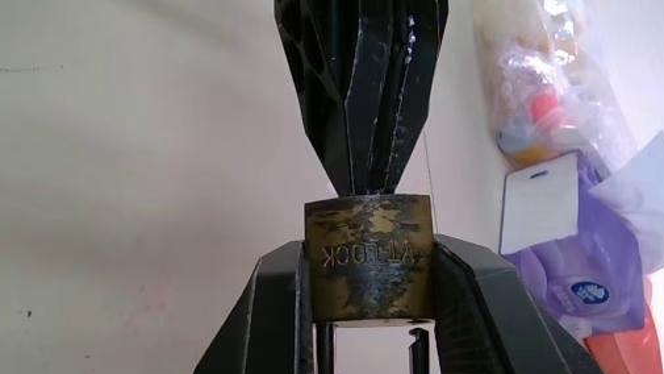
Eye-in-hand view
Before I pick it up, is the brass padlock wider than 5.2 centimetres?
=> No.
